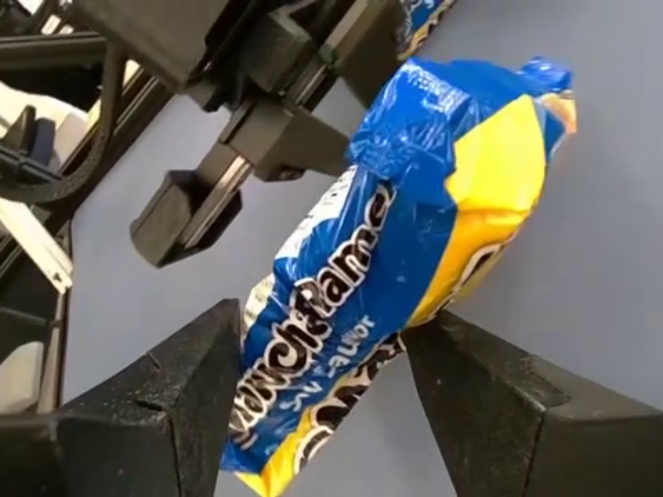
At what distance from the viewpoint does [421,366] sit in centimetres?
10.0

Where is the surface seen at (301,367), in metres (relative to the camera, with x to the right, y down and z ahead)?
(-0.007, 0.026, 0.097)

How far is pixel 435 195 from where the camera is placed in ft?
0.249

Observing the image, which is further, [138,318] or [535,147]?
[138,318]

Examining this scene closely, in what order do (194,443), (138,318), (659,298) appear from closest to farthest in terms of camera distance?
(194,443), (659,298), (138,318)

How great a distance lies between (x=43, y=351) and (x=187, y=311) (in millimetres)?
200

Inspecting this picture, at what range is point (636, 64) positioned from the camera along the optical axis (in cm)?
16.1

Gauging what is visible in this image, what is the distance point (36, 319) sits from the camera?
41.0cm

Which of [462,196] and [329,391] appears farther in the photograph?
[329,391]

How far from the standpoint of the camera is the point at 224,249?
0.267 metres

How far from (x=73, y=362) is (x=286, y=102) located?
29.8cm

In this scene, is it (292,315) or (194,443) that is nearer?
(194,443)

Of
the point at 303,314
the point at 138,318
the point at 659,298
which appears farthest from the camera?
the point at 138,318

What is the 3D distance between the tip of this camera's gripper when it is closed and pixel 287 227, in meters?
0.134

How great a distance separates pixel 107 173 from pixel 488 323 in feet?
1.396

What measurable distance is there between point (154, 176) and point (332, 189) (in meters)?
0.325

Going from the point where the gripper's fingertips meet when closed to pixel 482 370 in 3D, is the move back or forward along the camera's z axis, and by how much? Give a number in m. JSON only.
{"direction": "back", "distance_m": 0.035}

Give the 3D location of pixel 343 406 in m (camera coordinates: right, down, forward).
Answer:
(0.002, 0.036, 0.103)

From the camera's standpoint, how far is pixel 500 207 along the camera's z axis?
76mm

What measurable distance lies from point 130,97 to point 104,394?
17.77 inches

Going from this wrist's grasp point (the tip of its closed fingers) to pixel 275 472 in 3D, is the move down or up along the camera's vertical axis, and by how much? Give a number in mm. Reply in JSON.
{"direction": "down", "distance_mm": 36}

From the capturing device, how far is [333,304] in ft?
0.297

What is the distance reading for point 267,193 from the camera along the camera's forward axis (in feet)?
0.857

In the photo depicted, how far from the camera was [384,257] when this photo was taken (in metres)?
0.084

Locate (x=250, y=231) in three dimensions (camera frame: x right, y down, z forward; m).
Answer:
(-0.047, -0.010, 0.258)

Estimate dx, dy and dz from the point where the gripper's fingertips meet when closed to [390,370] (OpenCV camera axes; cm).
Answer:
(2.1, 2.9, 6.4)
